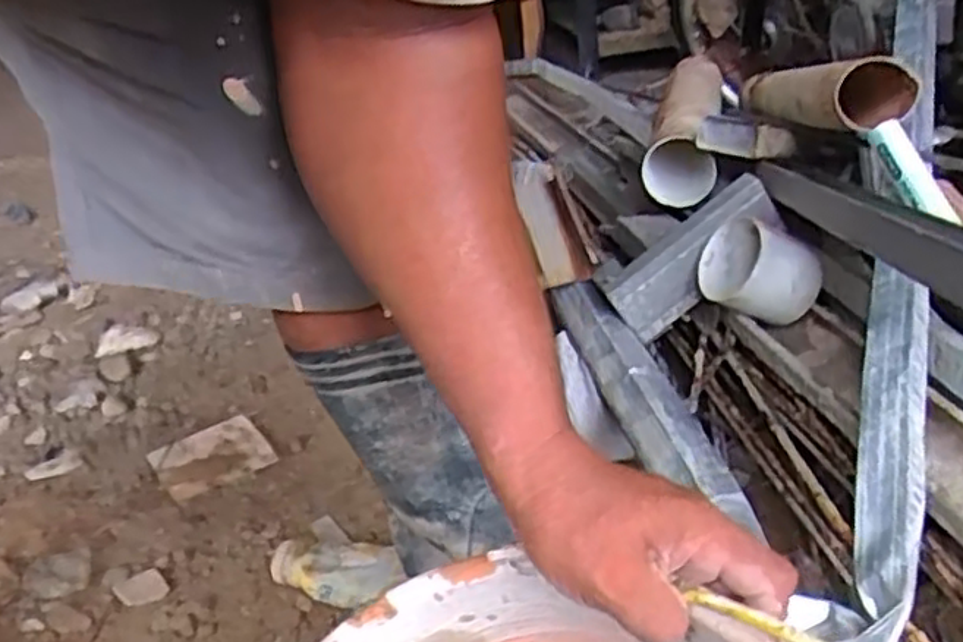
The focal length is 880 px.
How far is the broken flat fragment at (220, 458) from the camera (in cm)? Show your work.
Edges: (159, 482), (265, 437)
Actual span ≈ 12.8 cm
Span in pixels = √((265 - 159)² + (482 - 437)²) = 115 px
Distance = focal length · actual span / span in pixels = 880 · 12.8 / 115 = 97.9 cm
